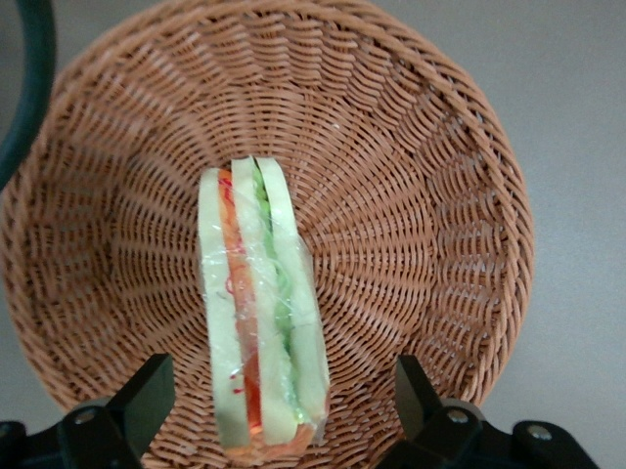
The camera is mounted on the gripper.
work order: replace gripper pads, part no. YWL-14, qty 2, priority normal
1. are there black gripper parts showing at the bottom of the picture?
yes, there are black gripper parts in both lower corners.
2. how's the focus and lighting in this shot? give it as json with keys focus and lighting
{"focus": "slightly soft", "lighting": "even, without harsh shadows"}
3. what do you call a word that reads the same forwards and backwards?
a palindrome
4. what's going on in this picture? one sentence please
a wrapped sandwich sits in a round woven basket on a grey surface, with black gripper jaws at the bottom of the view.
5. What distance separates pixel (527,127) from the camera?
25.1 cm
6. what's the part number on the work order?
YWL-14
